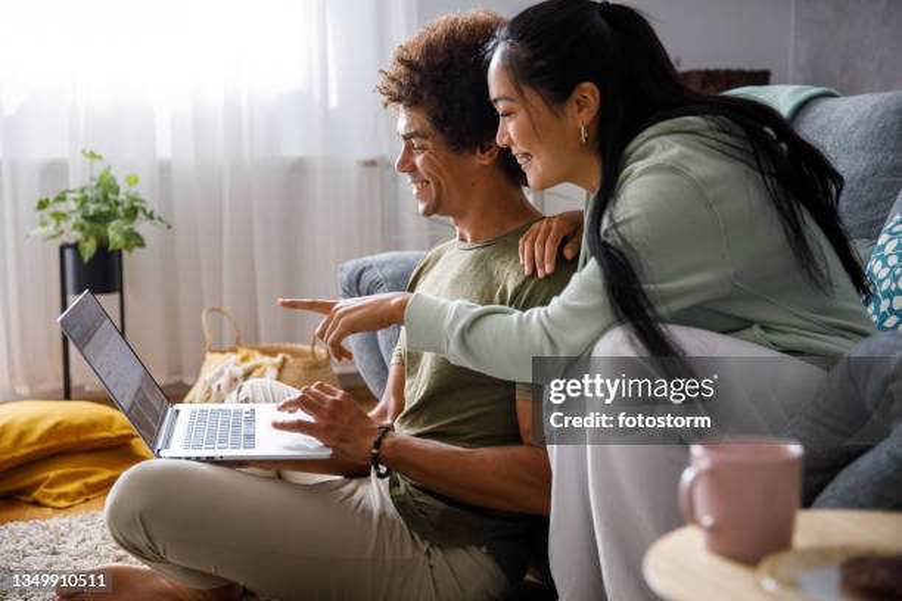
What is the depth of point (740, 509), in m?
0.673
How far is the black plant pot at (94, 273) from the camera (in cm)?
322.9
